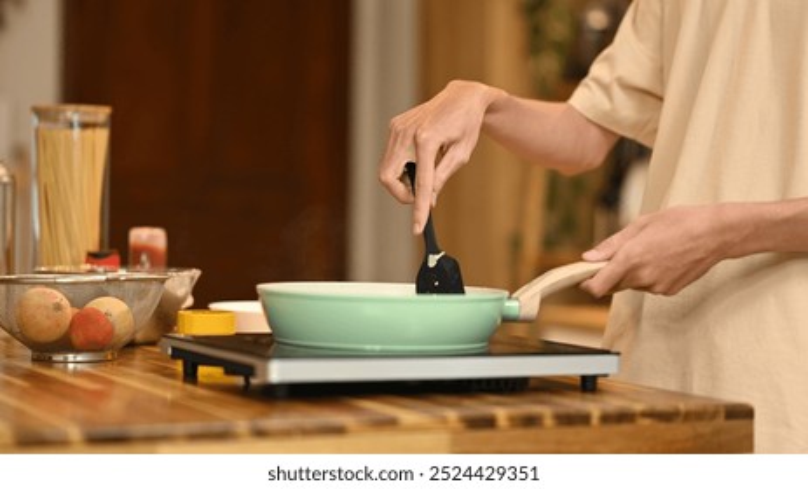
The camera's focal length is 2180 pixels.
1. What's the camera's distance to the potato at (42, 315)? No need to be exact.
The distance from the camera to the potato at (42, 315) comes out to 2.2m.
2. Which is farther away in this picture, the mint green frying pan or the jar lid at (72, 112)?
Given the mint green frying pan and the jar lid at (72, 112), the farther one from the lens is the jar lid.
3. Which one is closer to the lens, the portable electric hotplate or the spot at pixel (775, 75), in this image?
Of the portable electric hotplate and the spot at pixel (775, 75), the lower depth value goes to the portable electric hotplate.
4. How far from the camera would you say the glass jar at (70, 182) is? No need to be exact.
Relative to the camera, the glass jar at (70, 182) sits at a depth of 2.8m.
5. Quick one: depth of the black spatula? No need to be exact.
Measured from the camera, the black spatula is 2.1m away.
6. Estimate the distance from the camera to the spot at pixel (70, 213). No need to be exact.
The depth at the spot at pixel (70, 213) is 2.8m.
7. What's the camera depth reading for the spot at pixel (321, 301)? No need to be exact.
The spot at pixel (321, 301) appears at a camera distance of 2.0m.
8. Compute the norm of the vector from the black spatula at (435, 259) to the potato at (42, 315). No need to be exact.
The black spatula at (435, 259) and the potato at (42, 315) sit about 0.4m from each other.
